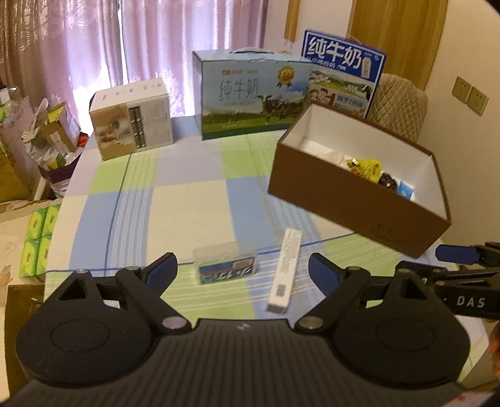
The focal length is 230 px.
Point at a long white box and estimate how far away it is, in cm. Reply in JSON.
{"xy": [286, 270], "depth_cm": 30.5}
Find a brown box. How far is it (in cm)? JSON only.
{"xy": [349, 200], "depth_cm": 36.5}
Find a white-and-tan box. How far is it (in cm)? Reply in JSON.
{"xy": [131, 119], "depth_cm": 44.3}
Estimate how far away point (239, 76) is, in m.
0.464
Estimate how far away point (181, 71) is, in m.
1.269
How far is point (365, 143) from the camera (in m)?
0.520
